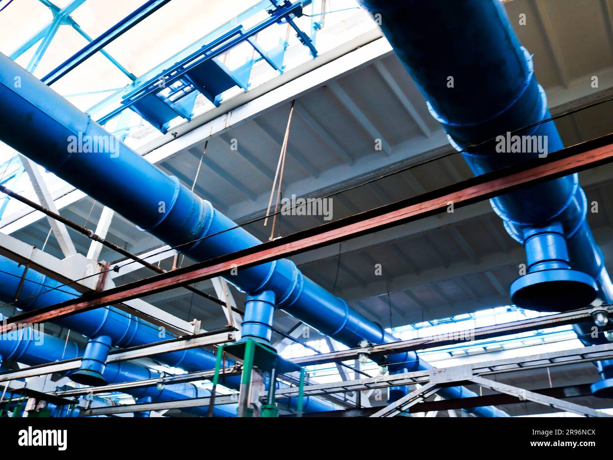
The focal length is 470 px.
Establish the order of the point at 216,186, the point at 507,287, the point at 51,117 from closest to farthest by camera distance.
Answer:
the point at 51,117 < the point at 216,186 < the point at 507,287

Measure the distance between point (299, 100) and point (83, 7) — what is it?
3.22 m

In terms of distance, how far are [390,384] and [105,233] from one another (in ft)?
15.5

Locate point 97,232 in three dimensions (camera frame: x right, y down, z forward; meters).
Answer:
(-2.80, 0.04, 6.25)

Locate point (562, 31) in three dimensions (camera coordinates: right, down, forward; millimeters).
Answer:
(2931, -2279, 5350)

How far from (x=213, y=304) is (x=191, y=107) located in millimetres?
6223

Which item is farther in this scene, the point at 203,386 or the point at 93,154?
the point at 203,386

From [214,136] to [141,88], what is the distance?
1139mm

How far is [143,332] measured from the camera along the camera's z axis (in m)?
8.63

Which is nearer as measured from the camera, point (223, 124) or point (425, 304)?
point (223, 124)

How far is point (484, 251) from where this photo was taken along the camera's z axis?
8858 mm

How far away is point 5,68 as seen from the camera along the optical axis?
139 inches

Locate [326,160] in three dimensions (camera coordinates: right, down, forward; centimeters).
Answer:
(32, -108, 734)

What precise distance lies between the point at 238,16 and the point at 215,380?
4.47 m

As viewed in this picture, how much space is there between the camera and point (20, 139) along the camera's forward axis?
3.66 meters

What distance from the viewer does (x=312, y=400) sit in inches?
412

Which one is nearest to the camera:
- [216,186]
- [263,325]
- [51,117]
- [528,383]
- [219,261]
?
[51,117]

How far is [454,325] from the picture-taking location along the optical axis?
11.8 metres

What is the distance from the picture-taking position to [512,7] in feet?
16.8

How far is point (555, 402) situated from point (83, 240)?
28.9 ft

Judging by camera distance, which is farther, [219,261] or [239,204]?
[239,204]

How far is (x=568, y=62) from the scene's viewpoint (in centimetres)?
563

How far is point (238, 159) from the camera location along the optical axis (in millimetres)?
7532
